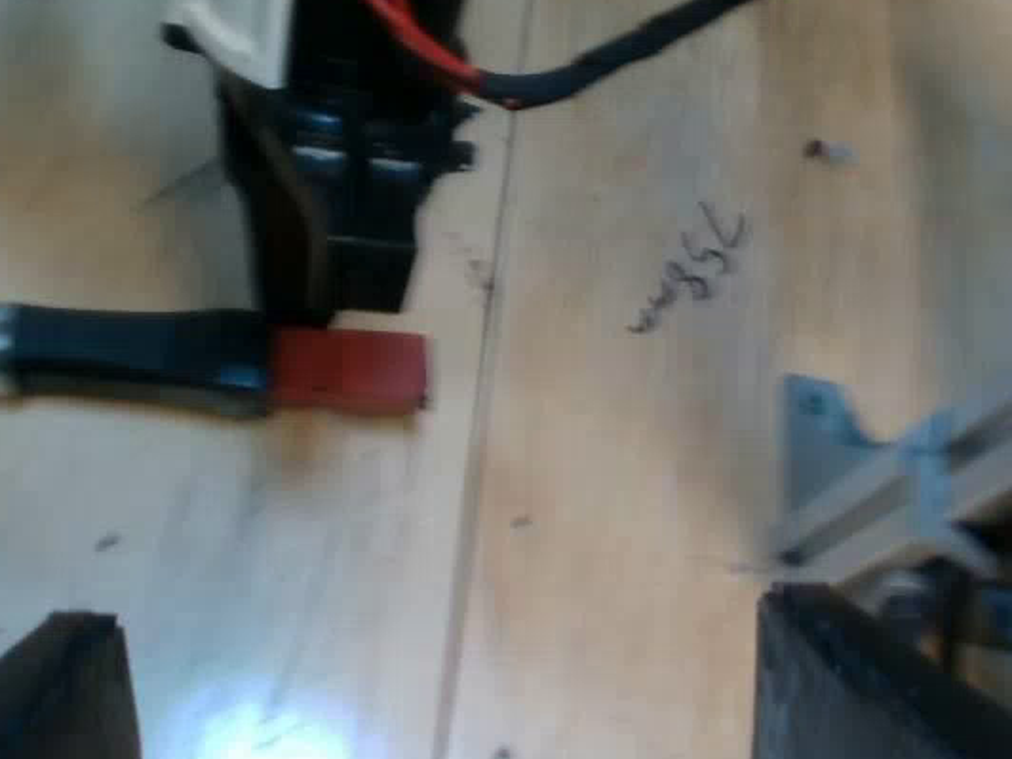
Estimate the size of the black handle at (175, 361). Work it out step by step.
Actual span ≈ 7.0 cm
Edge pixels: (11, 359), (268, 363)
Span in the image = √((268 - 11)² + (363 - 359)²) = 257 px
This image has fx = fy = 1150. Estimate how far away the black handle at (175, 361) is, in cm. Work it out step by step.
Distance = focal length × actual span / span in the image = 1150 × 7.0 / 257 = 31.3 cm
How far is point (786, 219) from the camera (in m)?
0.420
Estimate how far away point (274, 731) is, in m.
0.311
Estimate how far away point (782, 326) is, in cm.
40.0
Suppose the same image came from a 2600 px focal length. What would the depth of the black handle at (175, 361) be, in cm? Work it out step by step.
Distance = focal length × actual span / span in the image = 2600 × 7.0 / 257 = 70.8 cm
